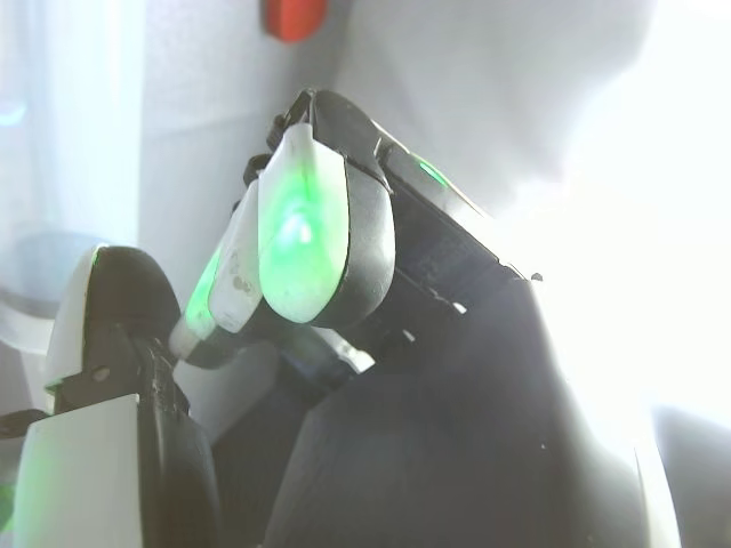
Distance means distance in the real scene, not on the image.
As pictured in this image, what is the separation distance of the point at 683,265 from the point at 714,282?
0.106ft

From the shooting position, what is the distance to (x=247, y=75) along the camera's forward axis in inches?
11.29

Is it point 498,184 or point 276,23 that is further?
point 498,184

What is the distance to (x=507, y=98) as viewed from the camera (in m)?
0.347

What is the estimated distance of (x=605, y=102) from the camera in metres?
0.323

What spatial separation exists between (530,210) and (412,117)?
159 mm

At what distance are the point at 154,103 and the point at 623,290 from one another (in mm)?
461

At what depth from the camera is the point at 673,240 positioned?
1.168ft

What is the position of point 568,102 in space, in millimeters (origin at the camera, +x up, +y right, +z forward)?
(165, 164, 333)

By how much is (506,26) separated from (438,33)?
6.1cm

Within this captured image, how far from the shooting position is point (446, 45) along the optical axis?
13.51 inches

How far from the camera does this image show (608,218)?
1.229 feet

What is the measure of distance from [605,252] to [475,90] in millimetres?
216

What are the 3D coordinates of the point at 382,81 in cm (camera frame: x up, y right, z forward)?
(20.5, -0.5, 37.4)

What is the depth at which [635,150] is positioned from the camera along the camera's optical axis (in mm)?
332

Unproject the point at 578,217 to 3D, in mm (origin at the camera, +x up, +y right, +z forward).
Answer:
(70, 200, 387)

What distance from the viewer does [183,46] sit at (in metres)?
0.231

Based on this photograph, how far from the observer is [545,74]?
1.074 feet

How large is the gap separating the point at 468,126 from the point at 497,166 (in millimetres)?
50
